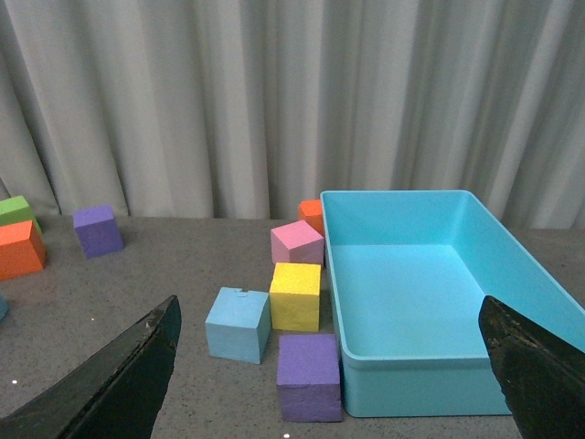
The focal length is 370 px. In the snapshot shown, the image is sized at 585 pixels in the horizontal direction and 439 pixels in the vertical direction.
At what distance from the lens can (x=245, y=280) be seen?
55.3 centimetres

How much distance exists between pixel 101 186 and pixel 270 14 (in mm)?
434

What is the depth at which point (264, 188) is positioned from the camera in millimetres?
703

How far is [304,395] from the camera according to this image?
0.34 metres

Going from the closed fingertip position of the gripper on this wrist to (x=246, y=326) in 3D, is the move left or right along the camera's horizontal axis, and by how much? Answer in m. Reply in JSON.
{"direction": "left", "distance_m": 0.059}

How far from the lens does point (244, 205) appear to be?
72.0 cm

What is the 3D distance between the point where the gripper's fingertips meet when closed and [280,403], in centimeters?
28.7

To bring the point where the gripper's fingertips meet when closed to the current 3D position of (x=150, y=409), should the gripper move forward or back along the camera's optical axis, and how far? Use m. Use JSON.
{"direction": "back", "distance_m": 0.017}

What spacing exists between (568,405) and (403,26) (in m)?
0.59

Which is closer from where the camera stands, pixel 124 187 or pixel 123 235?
pixel 123 235

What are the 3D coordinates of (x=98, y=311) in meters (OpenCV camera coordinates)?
(-0.268, 0.120, 0.497)

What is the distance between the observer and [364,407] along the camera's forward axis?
349mm

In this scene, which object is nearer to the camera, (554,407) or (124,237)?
(554,407)

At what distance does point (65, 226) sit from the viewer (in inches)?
27.34

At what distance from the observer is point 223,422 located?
14.17 inches

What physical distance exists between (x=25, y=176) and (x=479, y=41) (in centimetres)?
82.6

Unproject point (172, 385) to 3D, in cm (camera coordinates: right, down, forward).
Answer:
(-13.3, 17.8, 39.8)

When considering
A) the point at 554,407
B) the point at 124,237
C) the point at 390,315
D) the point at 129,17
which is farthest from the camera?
the point at 124,237

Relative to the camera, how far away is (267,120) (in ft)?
2.16

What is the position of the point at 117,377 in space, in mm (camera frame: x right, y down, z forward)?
(-34, 30, 70)

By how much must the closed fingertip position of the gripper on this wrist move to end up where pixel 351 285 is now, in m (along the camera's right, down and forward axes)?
(0.078, 0.069, 0.437)

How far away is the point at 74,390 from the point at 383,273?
52.9cm

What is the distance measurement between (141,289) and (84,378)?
508 mm

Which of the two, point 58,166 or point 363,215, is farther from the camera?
point 58,166

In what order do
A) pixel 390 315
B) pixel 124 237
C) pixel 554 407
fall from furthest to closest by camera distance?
pixel 124 237
pixel 390 315
pixel 554 407

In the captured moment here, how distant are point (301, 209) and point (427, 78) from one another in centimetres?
31.7

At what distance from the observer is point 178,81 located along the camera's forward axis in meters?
0.59
